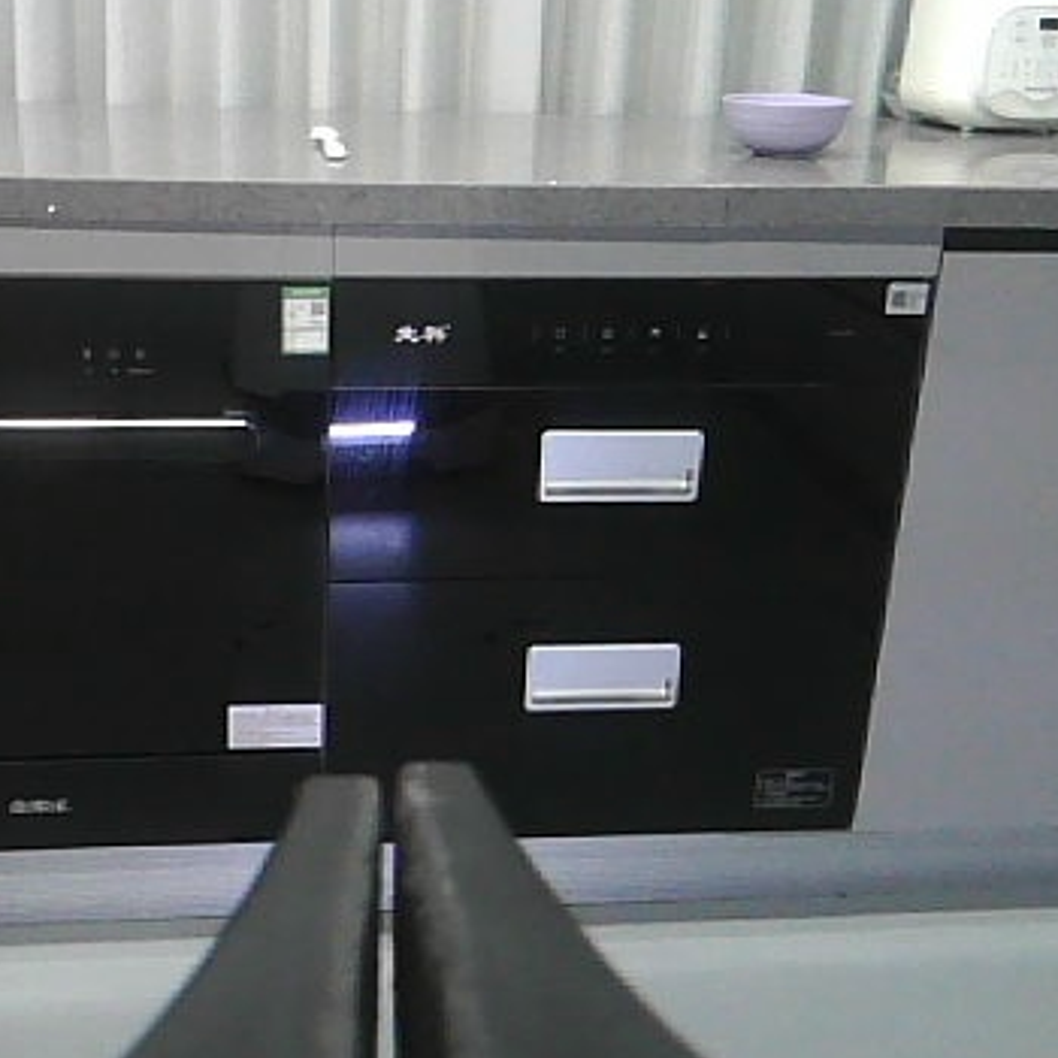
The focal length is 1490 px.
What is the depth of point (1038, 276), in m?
1.45
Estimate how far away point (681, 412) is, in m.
1.47
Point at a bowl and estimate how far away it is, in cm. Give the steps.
Pixel: (784, 125)
Endpoints: (726, 125), (841, 125)
Apparent size = 841 - 726 = 115 px
Real size ~ 11.4 cm
Depth = focal length * real size / apparent size = 1490 * 11.4 / 115 = 147.7 cm
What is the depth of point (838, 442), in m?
1.50
